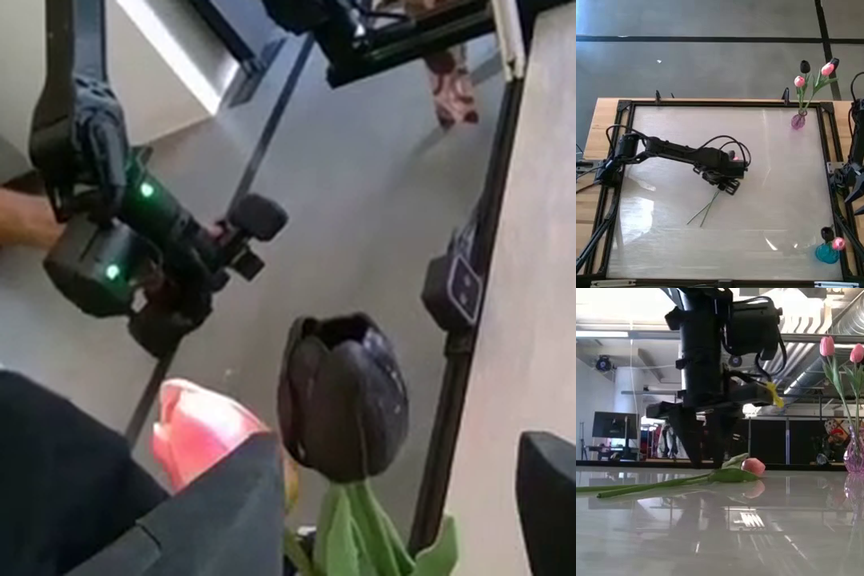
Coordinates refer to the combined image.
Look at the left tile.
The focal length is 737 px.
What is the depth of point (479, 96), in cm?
189.4
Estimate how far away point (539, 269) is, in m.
0.61
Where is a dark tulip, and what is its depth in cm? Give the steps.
Pixel: (339, 396)
Edges: (342, 317), (342, 482)
Size in the image = 482 - 317 = 165 px
Real size ≈ 4.3 cm
Depth = focal length × real size / size in the image = 737 × 4.3 / 165 = 19.2 cm
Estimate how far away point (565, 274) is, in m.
0.59
